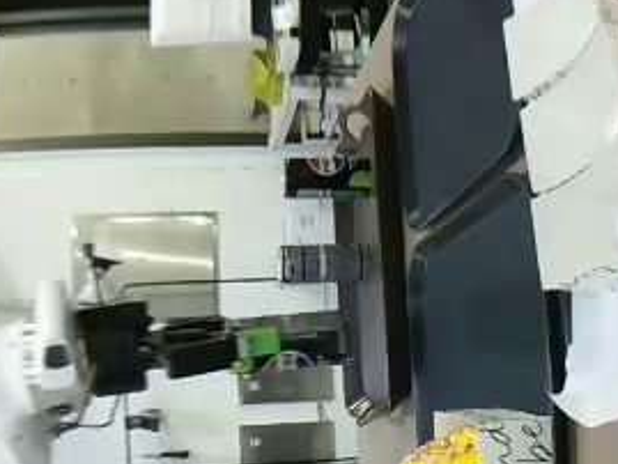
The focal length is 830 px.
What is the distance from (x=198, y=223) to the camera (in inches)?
154.22

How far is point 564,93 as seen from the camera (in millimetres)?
404

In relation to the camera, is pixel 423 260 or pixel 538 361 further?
pixel 423 260

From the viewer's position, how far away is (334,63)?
8.761 ft

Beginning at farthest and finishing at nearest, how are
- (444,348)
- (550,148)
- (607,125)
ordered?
1. (444,348)
2. (550,148)
3. (607,125)

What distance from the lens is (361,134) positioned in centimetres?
110.0

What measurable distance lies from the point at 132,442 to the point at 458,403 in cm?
320.5

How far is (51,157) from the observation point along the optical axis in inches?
153.42

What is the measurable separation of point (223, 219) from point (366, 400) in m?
2.893

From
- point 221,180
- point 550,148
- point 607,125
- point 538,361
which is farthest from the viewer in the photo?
point 221,180

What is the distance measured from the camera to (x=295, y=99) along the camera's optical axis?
265.9cm

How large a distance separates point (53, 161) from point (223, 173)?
0.826 m

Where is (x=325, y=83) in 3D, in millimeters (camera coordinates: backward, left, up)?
(-2655, -46, 478)

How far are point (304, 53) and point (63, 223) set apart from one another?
5.713 feet

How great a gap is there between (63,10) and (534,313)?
12.897 feet

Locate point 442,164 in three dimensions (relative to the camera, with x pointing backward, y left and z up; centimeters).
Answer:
(-77.9, -12.4, 6.5)

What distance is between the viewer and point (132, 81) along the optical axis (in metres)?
4.016

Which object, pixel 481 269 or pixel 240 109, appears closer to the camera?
pixel 481 269

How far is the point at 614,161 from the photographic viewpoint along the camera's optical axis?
0.352 meters

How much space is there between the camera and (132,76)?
402.0cm

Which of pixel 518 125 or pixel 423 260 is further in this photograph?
pixel 423 260

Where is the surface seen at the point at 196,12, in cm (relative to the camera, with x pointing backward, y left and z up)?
(-264.4, 37.0, 71.8)

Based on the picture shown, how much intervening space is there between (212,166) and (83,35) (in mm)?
960
